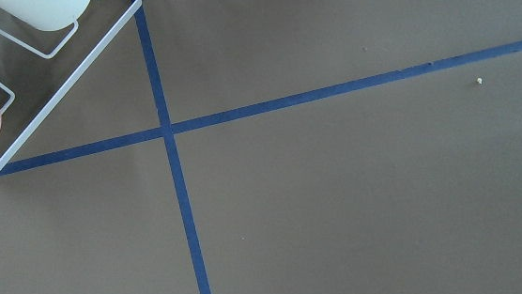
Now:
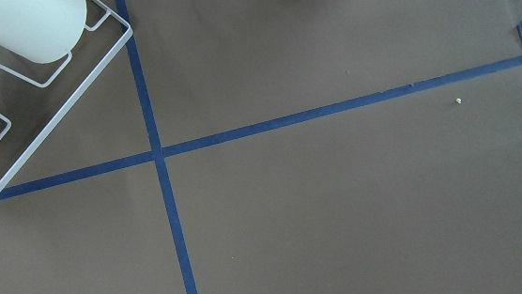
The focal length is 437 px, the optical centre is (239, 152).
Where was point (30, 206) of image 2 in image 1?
[34, 181]
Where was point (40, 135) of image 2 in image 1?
[45, 109]
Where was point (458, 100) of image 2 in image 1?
[479, 80]
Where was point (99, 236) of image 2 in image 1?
[106, 214]
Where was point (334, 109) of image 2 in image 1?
[351, 87]
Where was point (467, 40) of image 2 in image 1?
[490, 18]
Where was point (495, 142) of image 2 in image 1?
[516, 124]
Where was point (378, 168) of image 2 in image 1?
[395, 149]
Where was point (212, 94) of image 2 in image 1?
[224, 69]
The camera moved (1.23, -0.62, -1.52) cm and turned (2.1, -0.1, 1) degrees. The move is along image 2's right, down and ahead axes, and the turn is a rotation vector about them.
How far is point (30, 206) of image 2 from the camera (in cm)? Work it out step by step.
Match in image 1: (34, 181)
Lens distortion: small
Without the rotation = (34, 181) rotated by (-2.1, 0.1, -1) degrees = (35, 201)
Shift in x = 35 - 30 = 5 px, too small to triangulate
Estimated depth ≈ 41.5 cm
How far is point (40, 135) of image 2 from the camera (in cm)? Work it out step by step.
Match in image 1: (45, 109)
Lens distortion: small
Without the rotation = (45, 109) rotated by (-2.1, 0.1, -1) degrees = (46, 129)
Shift in x = 46 - 40 = 6 px, too small to triangulate
Estimated depth ≈ 41.8 cm
